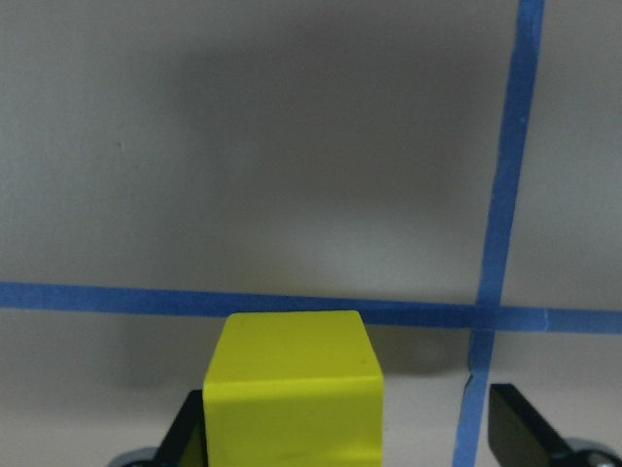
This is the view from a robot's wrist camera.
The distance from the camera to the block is 123 millimetres.
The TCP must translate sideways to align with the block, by 17 millimetres to the left.
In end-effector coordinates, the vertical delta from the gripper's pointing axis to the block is 20 millimetres up.
